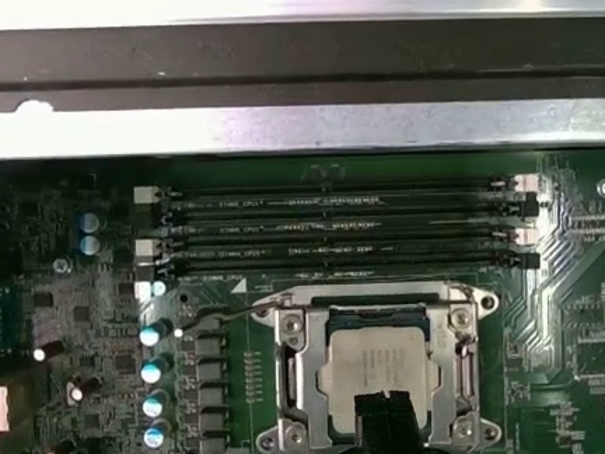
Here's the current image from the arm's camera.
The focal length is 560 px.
**Give me the range from the camera to the spot at pixel [565, 300]. Round it. Tell me briefly.**
Around 23cm.

**Tell me how far it is between the spot at pixel [565, 300] and the spot at pixel [14, 278]. Round it. Tell me briefly.**
23cm

**distance the spot at pixel [349, 423] and the spot at pixel [21, 398]
Round it. Tell me briefly.**
13cm

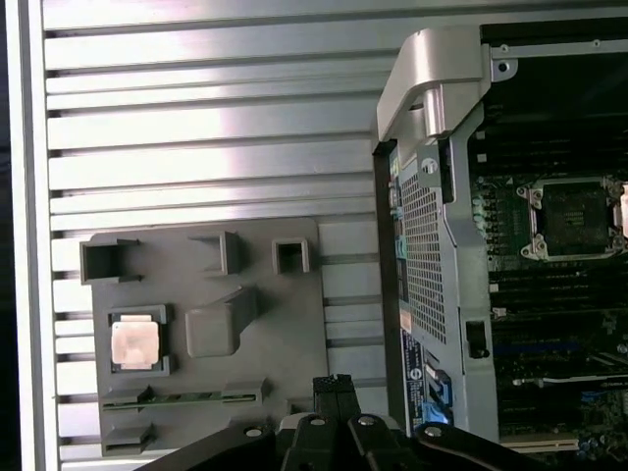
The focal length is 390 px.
**Give me the range from the camera to the spot at pixel [103, 392]. Round it. Tell me briefly.**
Around 37cm.

**Tell me how far it is between the spot at pixel [39, 317] and the spot at pixel [383, 261]. Round it. Tell me briefly.**
34cm

**distance the spot at pixel [229, 106] and the spot at pixel [103, 392]
Round it. Tell me briefly.**
30cm

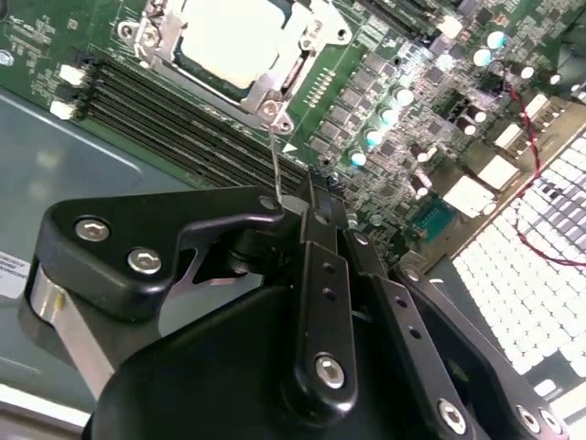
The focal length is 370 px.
**Give me the range from the camera to the spot at pixel [238, 338]. Round it. Tell me briefly.**
Around 7cm.

**Tell me how far it is between the spot at pixel [425, 395] and the spot at pixel [238, 338]. Round it. Tell me briefly.**
4cm

**distance the spot at pixel [43, 285] and the spot at pixel [493, 209]
Round it. Tell me briefly.**
20cm

